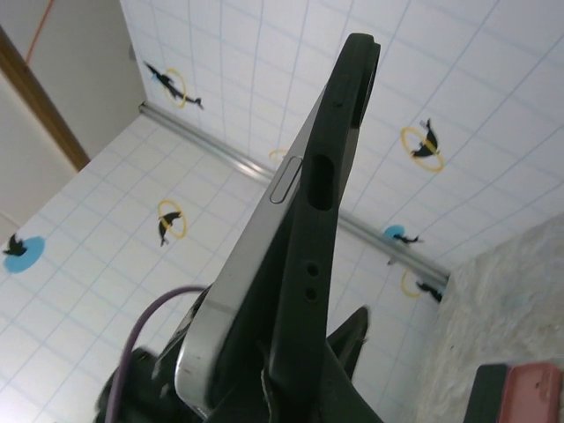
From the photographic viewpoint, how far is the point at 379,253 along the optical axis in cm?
90.4

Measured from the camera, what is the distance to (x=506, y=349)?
49.5 centimetres

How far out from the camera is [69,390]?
68.6cm

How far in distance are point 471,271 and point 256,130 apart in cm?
57.8

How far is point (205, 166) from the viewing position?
0.94 m

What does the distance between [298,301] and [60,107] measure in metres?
2.30

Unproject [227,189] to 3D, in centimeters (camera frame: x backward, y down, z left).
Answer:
(-92.5, -6.1, 15.4)

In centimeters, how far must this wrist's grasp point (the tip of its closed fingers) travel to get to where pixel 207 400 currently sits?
2.7

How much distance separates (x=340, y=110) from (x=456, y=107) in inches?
19.69

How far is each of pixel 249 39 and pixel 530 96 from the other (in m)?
0.46

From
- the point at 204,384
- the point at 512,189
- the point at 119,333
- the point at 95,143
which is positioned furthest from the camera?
the point at 95,143

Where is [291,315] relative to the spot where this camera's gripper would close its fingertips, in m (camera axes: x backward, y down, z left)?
(0.024, -0.013, 0.001)

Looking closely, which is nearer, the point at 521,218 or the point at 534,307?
the point at 534,307

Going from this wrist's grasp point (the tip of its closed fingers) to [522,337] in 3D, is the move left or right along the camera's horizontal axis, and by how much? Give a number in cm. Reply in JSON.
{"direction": "right", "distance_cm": 33.2}

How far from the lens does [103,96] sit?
203.5 centimetres

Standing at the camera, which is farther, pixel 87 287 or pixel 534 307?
pixel 87 287

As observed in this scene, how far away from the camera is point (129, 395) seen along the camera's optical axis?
255mm

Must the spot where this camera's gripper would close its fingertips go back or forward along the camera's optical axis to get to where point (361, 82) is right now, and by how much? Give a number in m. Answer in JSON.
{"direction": "forward", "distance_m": 0.027}

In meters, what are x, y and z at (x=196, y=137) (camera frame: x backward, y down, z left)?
(-0.949, -0.207, 0.244)

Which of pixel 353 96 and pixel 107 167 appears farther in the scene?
pixel 107 167

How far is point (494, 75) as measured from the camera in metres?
0.46

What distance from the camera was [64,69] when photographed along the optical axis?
1.77m

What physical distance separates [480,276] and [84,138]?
231.4cm

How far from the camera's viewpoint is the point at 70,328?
0.73 metres

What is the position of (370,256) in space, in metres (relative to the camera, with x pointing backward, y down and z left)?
(-0.898, 0.114, -0.222)

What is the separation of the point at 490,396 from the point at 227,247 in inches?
23.64

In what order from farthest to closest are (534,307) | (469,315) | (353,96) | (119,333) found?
(119,333) → (469,315) → (534,307) → (353,96)
